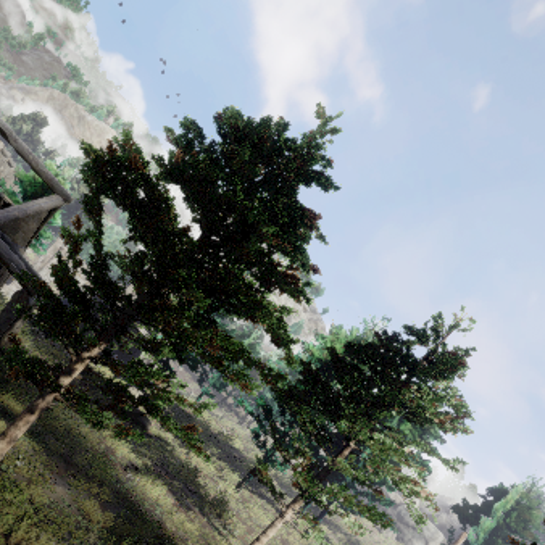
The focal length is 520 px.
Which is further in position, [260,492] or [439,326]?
[260,492]

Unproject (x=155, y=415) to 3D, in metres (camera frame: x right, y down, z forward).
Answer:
(-2.68, 3.26, 11.23)

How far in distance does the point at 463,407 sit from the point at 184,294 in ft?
39.3

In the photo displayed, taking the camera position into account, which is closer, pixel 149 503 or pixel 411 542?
pixel 149 503

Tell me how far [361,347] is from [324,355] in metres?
8.72

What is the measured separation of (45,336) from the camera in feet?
91.2

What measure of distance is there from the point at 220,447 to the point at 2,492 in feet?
84.6

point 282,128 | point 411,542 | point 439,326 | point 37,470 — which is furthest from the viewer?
point 411,542

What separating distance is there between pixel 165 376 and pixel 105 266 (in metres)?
3.20

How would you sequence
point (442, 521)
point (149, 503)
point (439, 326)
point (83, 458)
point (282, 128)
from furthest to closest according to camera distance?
point (442, 521), point (439, 326), point (149, 503), point (83, 458), point (282, 128)

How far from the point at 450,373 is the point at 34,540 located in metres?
13.7

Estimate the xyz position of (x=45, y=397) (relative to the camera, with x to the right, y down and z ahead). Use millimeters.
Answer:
(-4981, 2756, 10655)

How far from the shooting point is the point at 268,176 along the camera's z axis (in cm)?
1213

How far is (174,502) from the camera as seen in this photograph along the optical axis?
17.6 meters

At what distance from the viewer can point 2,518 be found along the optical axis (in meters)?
8.58

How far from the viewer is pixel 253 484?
102 feet

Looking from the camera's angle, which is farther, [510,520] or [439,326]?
[510,520]

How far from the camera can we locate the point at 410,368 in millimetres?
18385

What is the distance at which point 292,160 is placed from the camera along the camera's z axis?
38.1 ft

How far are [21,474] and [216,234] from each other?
288 inches

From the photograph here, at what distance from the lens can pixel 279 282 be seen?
12.6 meters

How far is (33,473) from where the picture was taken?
37.6 feet

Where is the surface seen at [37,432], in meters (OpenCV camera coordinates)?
(-6.78, 4.64, 13.90)
